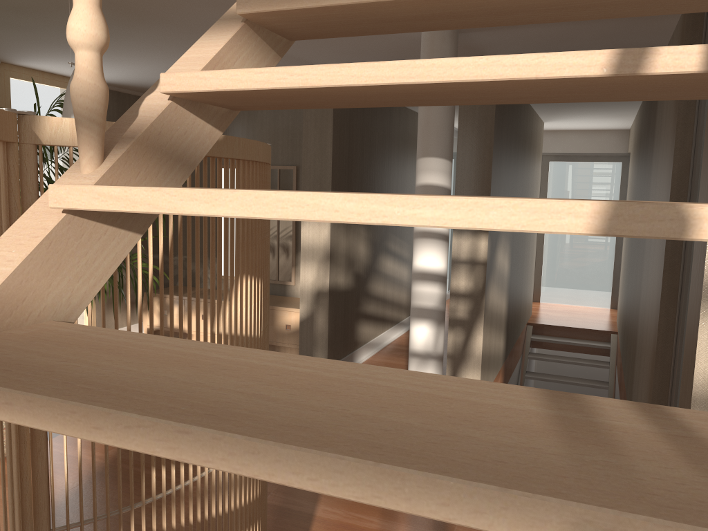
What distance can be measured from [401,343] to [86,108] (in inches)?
217

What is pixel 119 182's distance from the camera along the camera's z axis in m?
0.86

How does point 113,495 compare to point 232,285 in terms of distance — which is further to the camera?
point 113,495

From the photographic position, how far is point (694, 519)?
34 cm

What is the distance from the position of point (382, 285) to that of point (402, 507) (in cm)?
558

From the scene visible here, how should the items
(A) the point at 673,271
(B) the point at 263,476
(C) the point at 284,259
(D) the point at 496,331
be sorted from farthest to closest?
(C) the point at 284,259, (D) the point at 496,331, (A) the point at 673,271, (B) the point at 263,476

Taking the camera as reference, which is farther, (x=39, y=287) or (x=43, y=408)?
(x=39, y=287)

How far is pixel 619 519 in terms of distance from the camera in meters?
0.34

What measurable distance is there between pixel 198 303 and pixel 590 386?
238 inches

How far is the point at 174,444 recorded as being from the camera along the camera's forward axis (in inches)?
17.8

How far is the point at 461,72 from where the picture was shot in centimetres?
76

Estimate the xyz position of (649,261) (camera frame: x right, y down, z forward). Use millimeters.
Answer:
(1747, -27, 3624)

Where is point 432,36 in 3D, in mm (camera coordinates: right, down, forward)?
(418, -1218, 3269)

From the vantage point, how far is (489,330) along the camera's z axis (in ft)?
15.1

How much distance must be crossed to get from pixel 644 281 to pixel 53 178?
4.61 metres

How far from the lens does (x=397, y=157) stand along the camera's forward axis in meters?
6.10

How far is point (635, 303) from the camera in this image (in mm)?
4566

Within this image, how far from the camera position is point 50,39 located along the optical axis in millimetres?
3808

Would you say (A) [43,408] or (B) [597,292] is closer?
(A) [43,408]

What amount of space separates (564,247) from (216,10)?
21.8 feet

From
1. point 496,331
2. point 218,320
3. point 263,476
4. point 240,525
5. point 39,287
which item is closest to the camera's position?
point 263,476

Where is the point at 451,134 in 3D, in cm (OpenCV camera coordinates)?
(54, -72, 336)

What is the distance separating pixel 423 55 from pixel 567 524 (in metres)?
3.25
